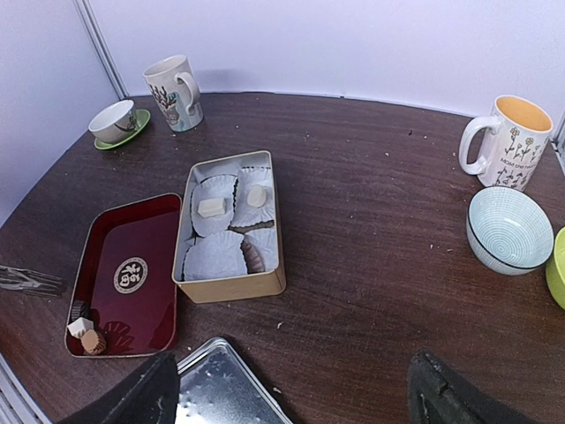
1. If I flick the red tray seen at (126, 284) sideways toward whichever left-or-right border of the image is closest, does it go left or right?
left
2. If this photo were rotated 180 degrees, which side would the red tray seen at (126, 284) be on, left or right?
right
3. Without any mirroring error, which side of the gripper does the tin lid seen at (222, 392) show up on in the camera image, right or left?
left
